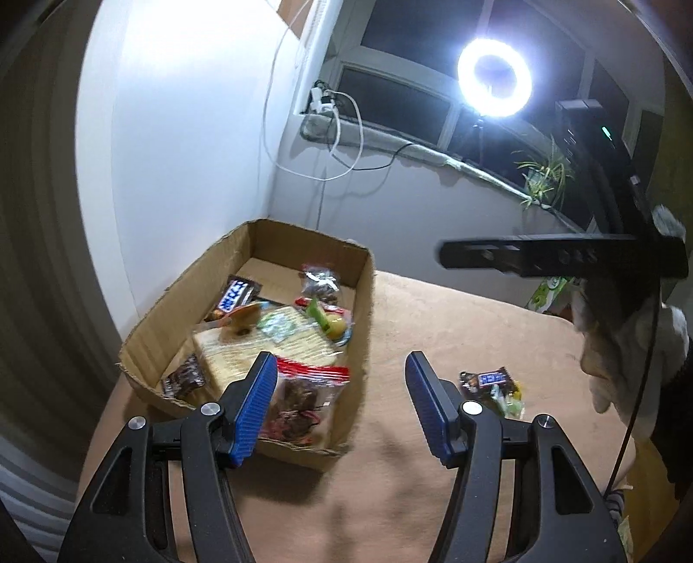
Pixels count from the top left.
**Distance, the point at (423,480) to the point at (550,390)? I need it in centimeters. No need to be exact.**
~28 centimetres

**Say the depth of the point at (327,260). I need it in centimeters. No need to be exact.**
35 centimetres, roughly.

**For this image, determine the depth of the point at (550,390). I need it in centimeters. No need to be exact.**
29 centimetres from the camera.

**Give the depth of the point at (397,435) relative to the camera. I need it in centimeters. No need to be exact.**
21 centimetres or so.

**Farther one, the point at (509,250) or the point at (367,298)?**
I think the point at (367,298).

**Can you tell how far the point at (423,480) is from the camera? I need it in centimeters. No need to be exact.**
Close to 17 centimetres.

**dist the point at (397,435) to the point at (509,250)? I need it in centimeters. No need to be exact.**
Around 18 centimetres, point to point.

